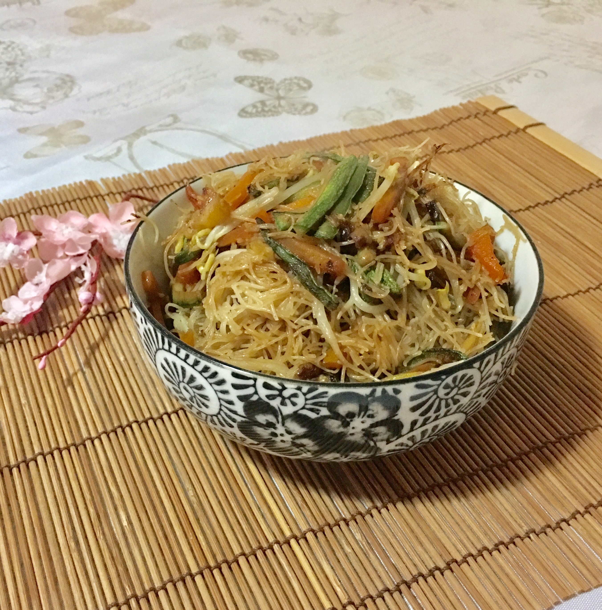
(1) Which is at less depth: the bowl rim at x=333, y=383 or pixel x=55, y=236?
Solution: The bowl rim at x=333, y=383 is closer.
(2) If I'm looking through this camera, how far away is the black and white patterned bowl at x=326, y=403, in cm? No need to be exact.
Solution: Around 29 centimetres.
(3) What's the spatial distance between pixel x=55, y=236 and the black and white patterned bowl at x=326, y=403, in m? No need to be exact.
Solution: That's roughly 0.21 metres.
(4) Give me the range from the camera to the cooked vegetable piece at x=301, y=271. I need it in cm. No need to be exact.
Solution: Roughly 33 centimetres from the viewpoint.
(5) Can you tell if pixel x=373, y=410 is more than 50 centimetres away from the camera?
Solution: no
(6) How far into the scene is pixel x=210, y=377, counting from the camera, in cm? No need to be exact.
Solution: Depth: 30 centimetres.
